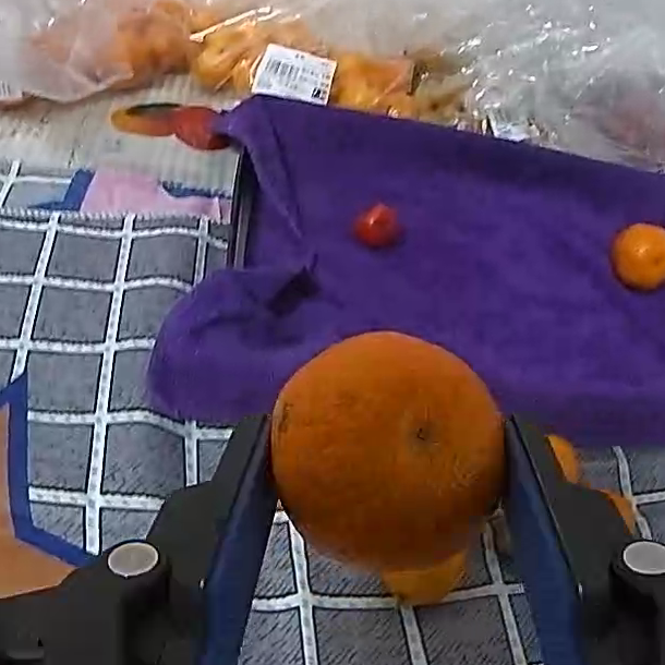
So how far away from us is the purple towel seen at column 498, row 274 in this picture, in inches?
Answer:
15.4 in
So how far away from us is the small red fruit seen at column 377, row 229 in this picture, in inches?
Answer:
14.4 in
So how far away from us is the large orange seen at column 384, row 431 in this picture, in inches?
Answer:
4.0 in
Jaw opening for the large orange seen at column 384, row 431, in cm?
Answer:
3.8 cm
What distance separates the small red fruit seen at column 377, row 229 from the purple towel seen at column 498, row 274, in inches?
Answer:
3.1 in
